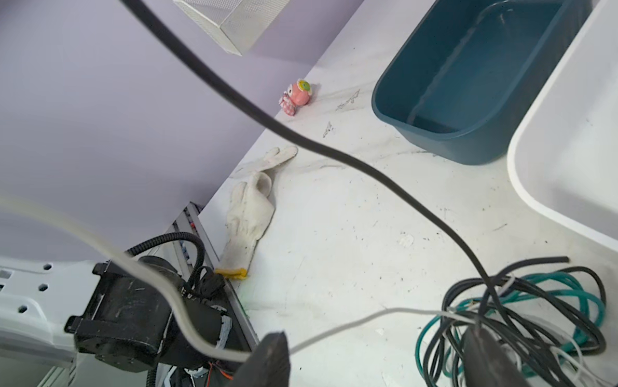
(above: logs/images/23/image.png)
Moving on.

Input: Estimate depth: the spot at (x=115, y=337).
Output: 35.9 cm from the camera.
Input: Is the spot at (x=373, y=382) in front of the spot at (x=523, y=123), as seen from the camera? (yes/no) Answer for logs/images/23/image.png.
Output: no
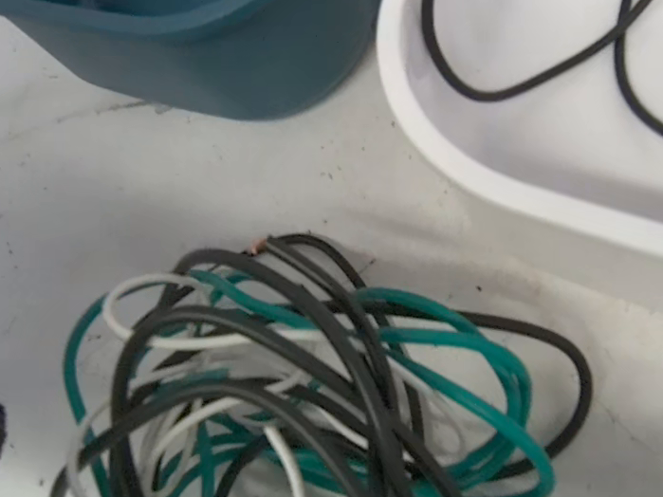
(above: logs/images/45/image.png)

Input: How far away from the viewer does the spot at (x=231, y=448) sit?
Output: It's roughly 16.9 cm from the lens.
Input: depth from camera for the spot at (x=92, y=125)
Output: I'd say 26.3 cm.
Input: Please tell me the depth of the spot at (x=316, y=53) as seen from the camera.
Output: Roughly 20.2 cm from the viewpoint.
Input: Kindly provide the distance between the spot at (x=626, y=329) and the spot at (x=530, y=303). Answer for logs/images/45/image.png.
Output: It comes to 2.5 cm.
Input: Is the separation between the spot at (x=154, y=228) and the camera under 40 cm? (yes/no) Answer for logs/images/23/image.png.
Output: no
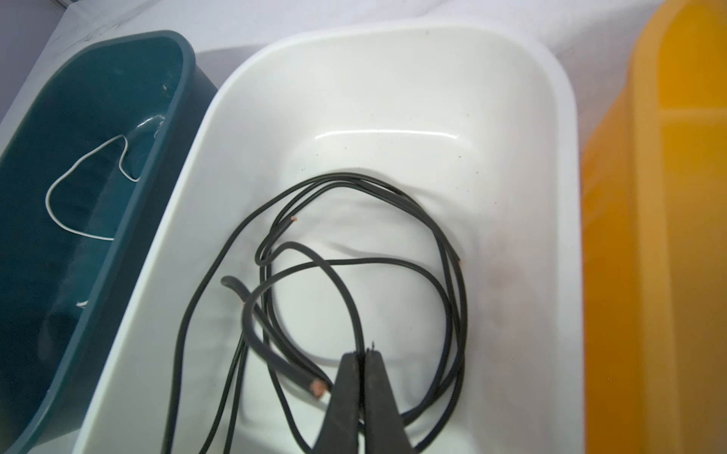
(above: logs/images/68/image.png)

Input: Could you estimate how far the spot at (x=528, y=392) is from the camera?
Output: Estimated at 8.0 cm.
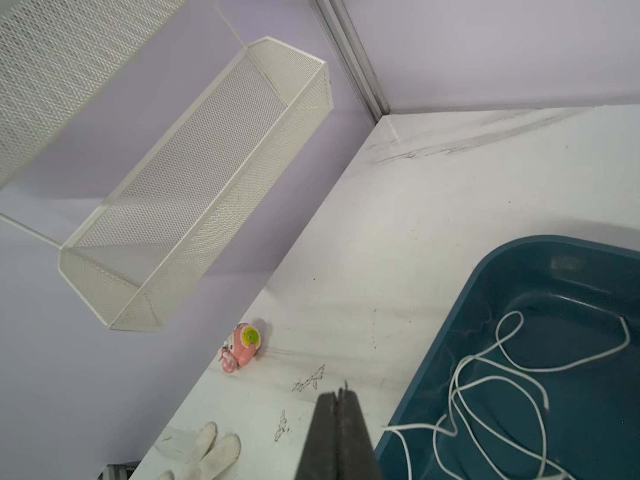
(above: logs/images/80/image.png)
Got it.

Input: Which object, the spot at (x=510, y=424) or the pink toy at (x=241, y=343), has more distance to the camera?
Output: The pink toy at (x=241, y=343) is further.
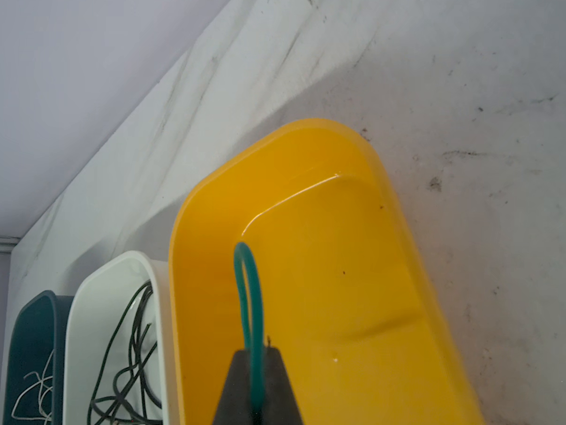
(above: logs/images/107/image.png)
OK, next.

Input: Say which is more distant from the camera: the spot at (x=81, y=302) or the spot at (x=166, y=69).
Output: The spot at (x=166, y=69).
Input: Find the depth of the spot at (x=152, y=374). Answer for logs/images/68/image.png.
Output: It's roughly 11.7 cm from the lens.
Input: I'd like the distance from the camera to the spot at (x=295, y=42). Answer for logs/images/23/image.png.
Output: Depth: 69.1 cm.
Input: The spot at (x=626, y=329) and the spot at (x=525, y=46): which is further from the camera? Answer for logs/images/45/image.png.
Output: The spot at (x=525, y=46), I'd say.
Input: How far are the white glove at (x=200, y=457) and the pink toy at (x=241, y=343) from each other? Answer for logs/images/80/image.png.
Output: Roughly 12.5 cm.
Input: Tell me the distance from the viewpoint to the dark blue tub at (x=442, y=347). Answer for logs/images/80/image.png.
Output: Somewhere near 21.5 cm.
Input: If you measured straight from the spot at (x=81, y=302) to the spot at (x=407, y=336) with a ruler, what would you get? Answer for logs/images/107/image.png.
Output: ~30.5 cm
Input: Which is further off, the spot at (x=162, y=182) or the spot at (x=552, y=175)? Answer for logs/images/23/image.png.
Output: The spot at (x=162, y=182), it's more distant.
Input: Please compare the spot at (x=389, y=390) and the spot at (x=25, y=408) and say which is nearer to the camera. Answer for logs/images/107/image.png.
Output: That's the spot at (x=389, y=390).
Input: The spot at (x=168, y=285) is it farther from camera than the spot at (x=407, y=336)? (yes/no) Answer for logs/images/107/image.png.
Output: yes
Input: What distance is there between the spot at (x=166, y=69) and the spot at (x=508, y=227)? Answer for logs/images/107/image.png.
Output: ~42.2 cm
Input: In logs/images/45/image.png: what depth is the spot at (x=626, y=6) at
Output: Depth: 20.1 cm.
